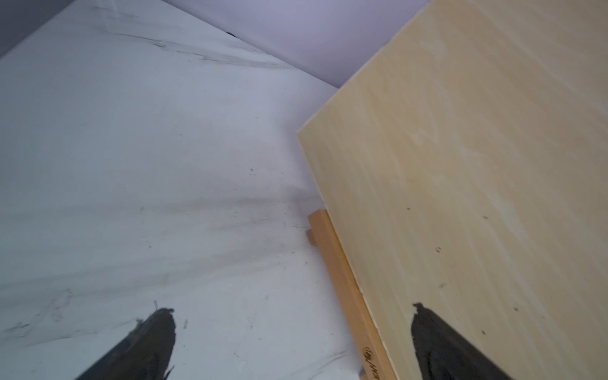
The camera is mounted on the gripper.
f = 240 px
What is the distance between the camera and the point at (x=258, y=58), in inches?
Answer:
roughly 16.0 inches
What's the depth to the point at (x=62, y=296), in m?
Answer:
roughly 0.203 metres
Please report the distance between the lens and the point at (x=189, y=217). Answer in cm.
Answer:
roughly 26.6 centimetres
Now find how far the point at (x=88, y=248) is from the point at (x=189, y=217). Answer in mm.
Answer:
roughly 90 millimetres
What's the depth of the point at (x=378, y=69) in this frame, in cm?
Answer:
roughly 23.2 centimetres
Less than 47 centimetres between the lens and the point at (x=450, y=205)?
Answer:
yes
